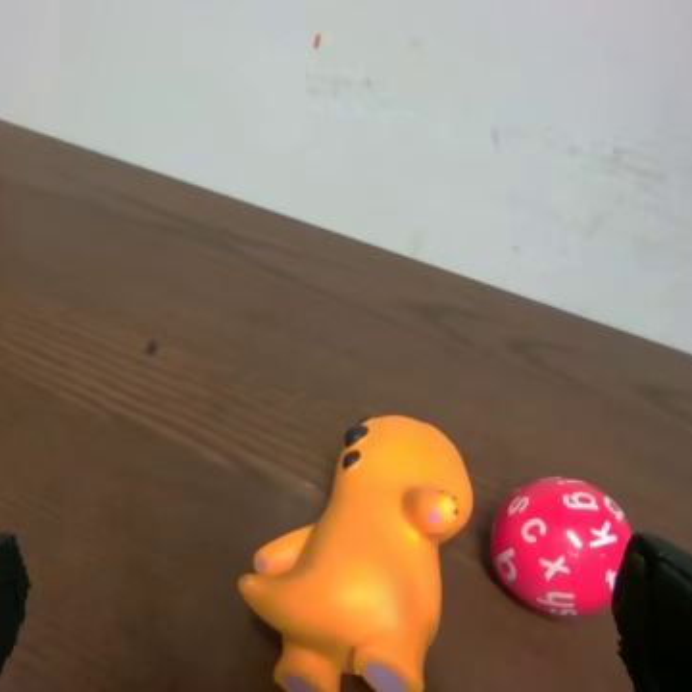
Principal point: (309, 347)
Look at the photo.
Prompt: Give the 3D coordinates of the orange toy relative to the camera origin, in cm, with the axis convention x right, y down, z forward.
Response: [1.2, 8.4, 22.2]

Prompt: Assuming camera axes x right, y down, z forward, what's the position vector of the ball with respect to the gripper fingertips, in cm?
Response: [11.3, 5.3, 18.5]

